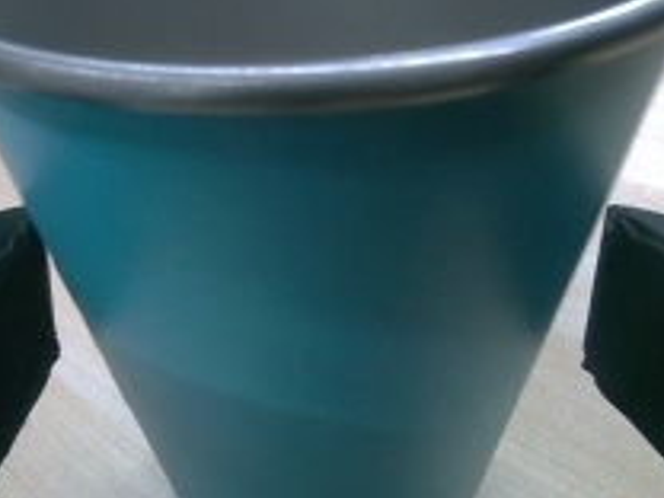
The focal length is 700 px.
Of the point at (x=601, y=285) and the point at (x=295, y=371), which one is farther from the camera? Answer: the point at (x=601, y=285)
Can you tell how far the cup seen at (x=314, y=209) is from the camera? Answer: about 5.2 centimeters
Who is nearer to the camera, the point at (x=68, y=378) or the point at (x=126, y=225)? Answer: the point at (x=126, y=225)
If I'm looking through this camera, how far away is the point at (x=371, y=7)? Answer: about 11.3 centimeters
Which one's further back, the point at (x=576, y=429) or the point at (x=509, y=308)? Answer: the point at (x=576, y=429)
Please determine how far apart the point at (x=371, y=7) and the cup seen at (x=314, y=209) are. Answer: about 7.2 centimeters
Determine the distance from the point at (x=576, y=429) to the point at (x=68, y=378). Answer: about 11.7 centimeters
